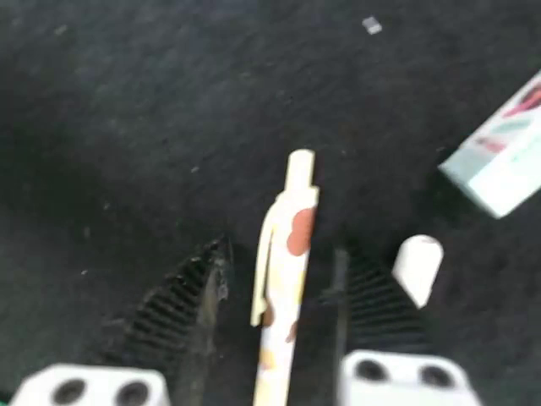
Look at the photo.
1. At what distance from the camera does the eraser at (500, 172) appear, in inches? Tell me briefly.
It's roughly 4.0 inches from the lens.
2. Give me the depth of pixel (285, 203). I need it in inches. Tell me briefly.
It's 4.6 inches away.
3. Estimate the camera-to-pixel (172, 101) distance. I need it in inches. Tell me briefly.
4.3 inches or so.
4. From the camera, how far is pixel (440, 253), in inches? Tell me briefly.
Looks like 4.6 inches.
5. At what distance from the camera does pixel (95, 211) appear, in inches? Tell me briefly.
Roughly 4.7 inches.
